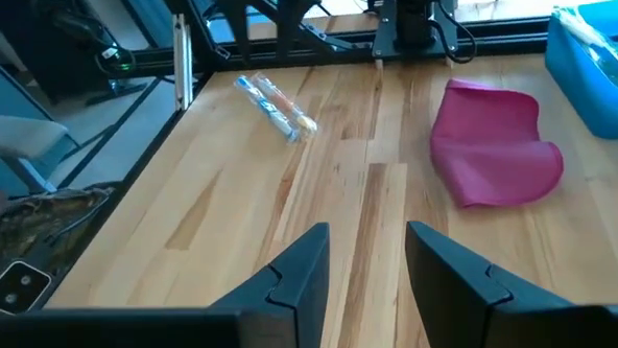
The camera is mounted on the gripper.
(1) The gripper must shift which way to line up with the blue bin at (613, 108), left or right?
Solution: Right
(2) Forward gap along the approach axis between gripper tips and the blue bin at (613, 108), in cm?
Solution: Roughly 24.3 centimeters
